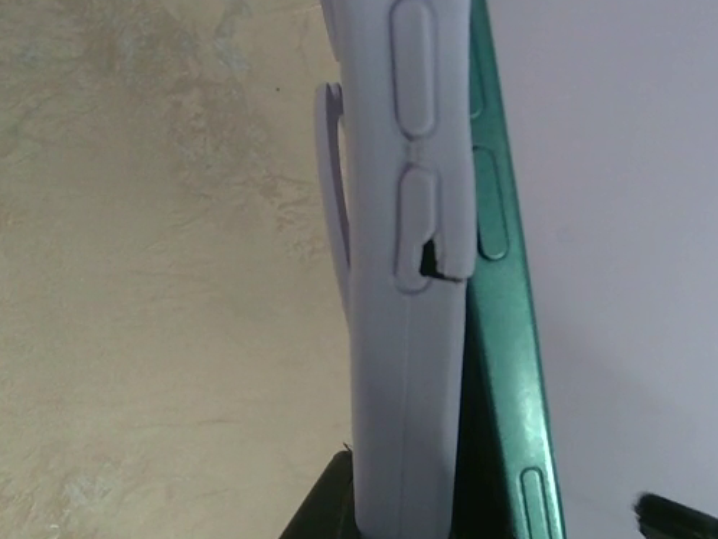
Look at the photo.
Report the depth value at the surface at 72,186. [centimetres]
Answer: 27.4 centimetres
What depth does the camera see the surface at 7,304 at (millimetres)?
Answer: 248 millimetres
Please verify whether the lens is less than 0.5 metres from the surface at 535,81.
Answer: no
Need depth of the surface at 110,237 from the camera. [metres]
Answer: 0.291 metres
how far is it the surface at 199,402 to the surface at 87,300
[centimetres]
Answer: 9.7 centimetres
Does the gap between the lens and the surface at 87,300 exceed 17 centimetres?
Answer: yes
